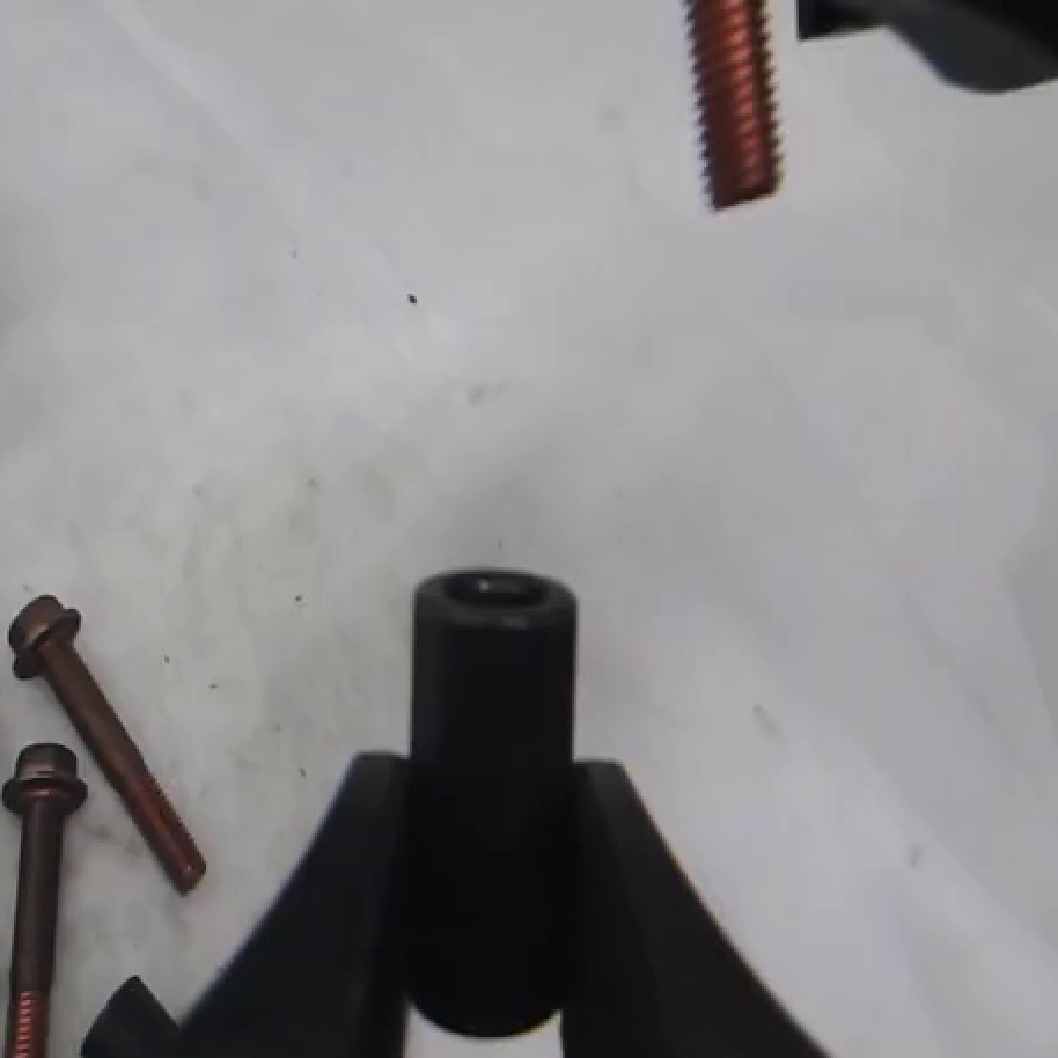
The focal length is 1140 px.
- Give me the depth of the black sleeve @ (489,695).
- Roughly 10.3 centimeters.
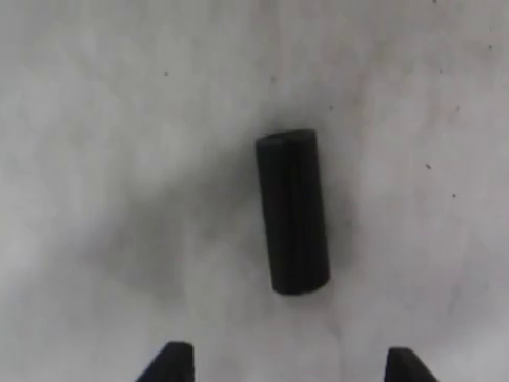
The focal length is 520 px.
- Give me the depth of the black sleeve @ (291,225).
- Roughly 13.0 centimeters.
